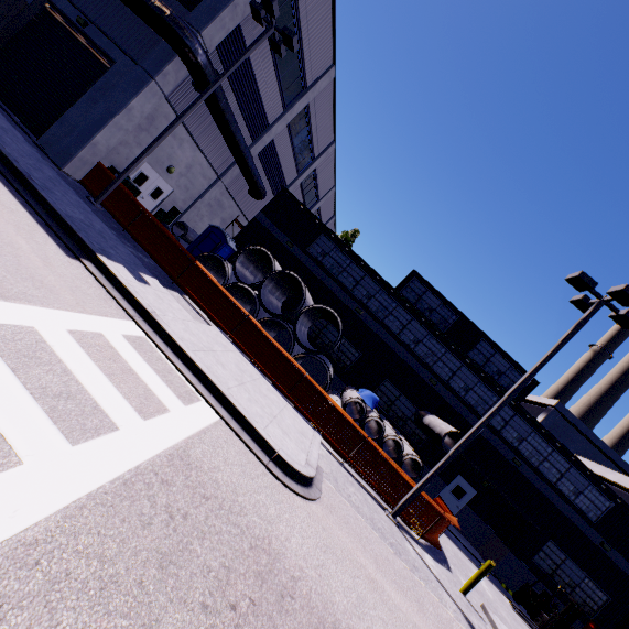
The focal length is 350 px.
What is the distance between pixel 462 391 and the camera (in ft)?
68.6

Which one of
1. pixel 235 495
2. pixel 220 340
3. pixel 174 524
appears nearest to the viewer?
pixel 174 524

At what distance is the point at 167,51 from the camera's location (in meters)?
13.5

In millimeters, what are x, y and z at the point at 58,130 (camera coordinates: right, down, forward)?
(-10236, -7361, 13639)

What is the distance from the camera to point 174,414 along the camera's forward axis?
5837 mm

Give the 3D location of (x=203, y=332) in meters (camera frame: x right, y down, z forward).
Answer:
(-3.37, 0.53, 10.52)

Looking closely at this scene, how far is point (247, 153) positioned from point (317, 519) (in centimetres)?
1829

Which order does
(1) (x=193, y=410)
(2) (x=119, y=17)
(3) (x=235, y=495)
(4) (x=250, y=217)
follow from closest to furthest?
(3) (x=235, y=495) → (1) (x=193, y=410) → (2) (x=119, y=17) → (4) (x=250, y=217)

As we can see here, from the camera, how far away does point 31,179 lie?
8.75 m

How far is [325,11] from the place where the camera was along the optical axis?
18068mm

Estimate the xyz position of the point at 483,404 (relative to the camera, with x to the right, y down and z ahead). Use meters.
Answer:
(9.68, 5.20, 20.78)

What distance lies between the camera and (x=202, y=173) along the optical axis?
20000mm

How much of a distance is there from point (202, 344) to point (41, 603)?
285 inches

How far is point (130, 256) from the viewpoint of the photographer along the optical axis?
424 inches

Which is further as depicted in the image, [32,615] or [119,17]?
[119,17]

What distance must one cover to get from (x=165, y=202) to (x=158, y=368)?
1563 cm

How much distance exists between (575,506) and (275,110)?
2799 centimetres

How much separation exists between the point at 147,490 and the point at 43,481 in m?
1.18

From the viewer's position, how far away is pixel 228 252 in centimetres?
1976

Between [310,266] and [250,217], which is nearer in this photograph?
[310,266]

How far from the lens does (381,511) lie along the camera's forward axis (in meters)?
11.2

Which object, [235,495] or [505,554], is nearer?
[235,495]

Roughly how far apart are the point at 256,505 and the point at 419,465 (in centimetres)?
1150
